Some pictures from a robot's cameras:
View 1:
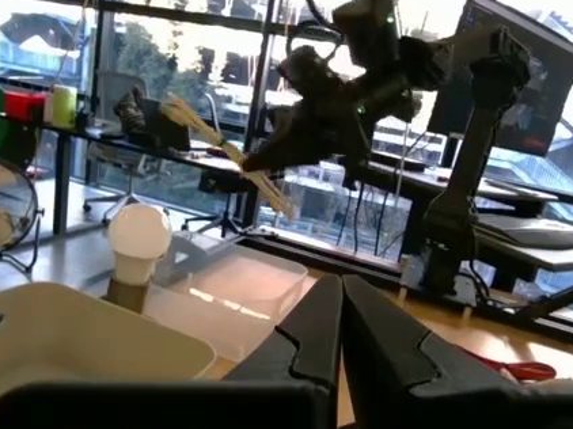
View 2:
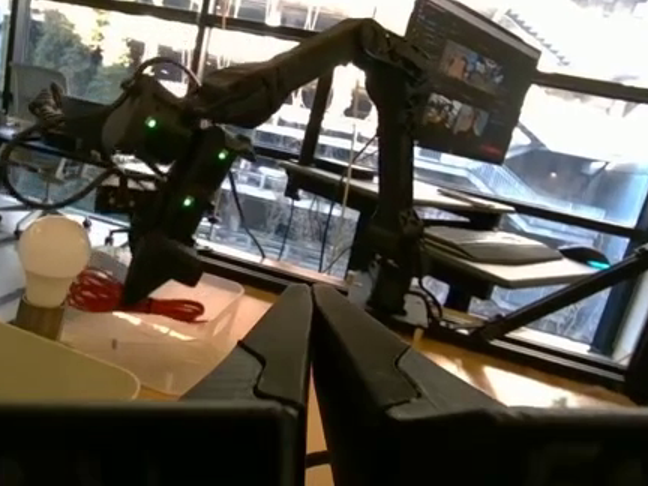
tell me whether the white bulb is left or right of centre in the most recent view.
Left
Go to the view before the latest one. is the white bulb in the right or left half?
Left
